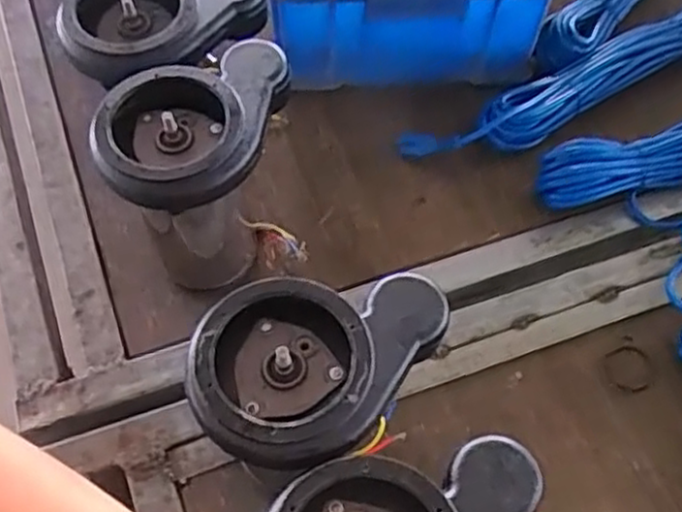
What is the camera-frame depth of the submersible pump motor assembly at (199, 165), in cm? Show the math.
Edges: (227, 48), (226, 287)
Actual size across the view ≈ 20.5 cm
Size in pixels = sqrt((227 - 226)^2 + (287 - 48)^2) = 239 px
Focal length ≈ 720 px
Depth = focal length * actual size / size in pixels = 720 * 20.5 / 239 = 61.8 cm
